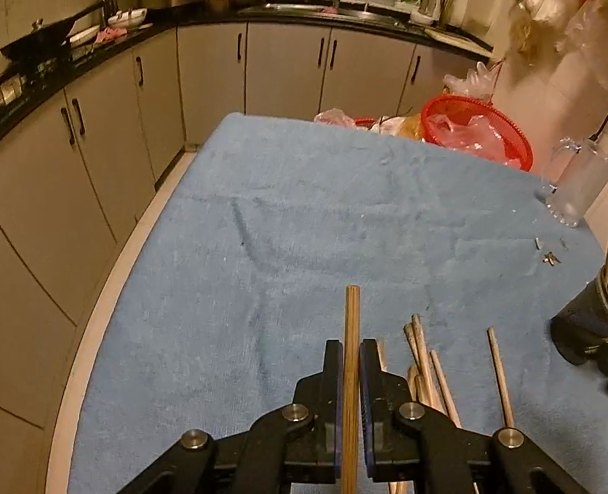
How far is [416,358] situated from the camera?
261mm

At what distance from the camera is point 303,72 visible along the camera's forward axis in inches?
51.43

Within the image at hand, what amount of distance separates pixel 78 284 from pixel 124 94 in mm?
699

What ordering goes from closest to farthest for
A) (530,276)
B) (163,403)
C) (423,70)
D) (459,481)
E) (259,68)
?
(459,481) → (163,403) → (530,276) → (423,70) → (259,68)

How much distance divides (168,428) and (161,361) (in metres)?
0.06

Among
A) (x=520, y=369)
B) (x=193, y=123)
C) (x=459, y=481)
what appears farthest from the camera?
(x=193, y=123)

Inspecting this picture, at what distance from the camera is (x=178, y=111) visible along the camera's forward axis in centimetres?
147.1

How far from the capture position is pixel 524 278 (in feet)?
1.10

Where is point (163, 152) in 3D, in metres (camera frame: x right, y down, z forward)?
(-0.699, -0.465, 1.435)

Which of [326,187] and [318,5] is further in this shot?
[318,5]

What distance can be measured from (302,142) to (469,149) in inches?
16.24

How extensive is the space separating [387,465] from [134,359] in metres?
0.25

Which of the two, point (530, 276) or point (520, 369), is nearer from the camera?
point (520, 369)

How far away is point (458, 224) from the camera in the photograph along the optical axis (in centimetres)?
39.0

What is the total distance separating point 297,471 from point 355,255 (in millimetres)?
287

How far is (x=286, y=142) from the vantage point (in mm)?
479

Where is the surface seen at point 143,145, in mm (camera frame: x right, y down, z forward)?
(-709, -445, 1237)

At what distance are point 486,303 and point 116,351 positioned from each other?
376 mm

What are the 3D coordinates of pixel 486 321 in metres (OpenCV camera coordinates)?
(0.191, 0.077, 0.293)

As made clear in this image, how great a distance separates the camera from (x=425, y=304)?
11.92 inches

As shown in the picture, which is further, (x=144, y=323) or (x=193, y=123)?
(x=193, y=123)

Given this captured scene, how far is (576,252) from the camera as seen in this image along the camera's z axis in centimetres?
38.3

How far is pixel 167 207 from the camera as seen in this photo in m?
0.37
